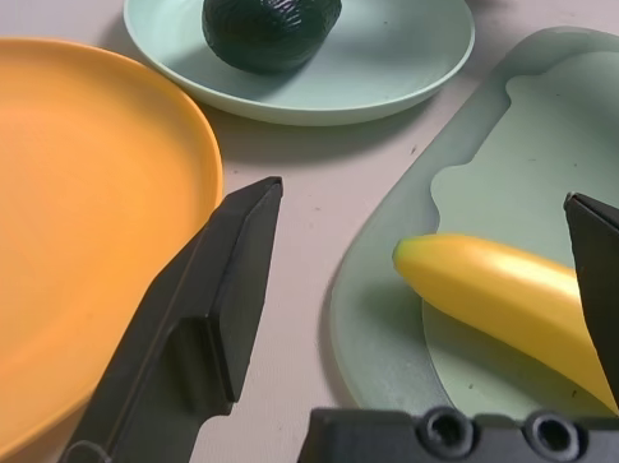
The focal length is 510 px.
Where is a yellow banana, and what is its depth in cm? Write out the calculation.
Location: (503, 290)
Opposite edges: (501, 339), (547, 260)
Size in pixels = sqrt((547 - 501)**2 + (339 - 260)**2) = 91 px
Real size ~ 3.2 cm
Depth = focal length * real size / size in pixels = 510 * 3.2 / 91 = 17.9 cm
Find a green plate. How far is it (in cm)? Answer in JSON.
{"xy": [401, 37], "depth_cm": 32.0}
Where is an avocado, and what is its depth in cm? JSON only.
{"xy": [271, 12], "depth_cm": 24.5}
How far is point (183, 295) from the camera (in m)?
0.082
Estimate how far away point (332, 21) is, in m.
0.272
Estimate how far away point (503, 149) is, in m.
0.262
